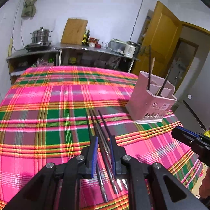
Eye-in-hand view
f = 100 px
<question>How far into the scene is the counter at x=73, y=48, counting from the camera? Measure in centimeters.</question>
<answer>99.4</answer>
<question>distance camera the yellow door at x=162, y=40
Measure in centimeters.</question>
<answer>124.6</answer>
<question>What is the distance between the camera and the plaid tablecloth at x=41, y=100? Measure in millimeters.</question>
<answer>273</answer>
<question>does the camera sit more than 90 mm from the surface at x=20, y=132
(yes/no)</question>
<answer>yes</answer>
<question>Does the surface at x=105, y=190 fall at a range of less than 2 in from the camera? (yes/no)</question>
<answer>no</answer>
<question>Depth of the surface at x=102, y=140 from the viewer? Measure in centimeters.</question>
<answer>23.0</answer>
